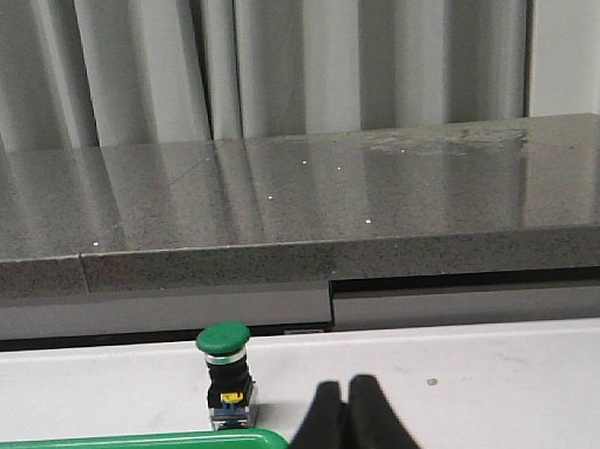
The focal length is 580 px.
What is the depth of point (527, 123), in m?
1.020
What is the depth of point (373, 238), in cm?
52.2
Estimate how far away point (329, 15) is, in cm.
106.0
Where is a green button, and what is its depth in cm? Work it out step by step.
Pixel: (221, 339)
Edge pixels: (196, 339), (248, 339)
Apparent size = 248 − 196 = 52 px
Real size ≈ 3.7 cm
Distance = focal length × real size / apparent size = 580 × 3.7 / 52 = 41.3 cm
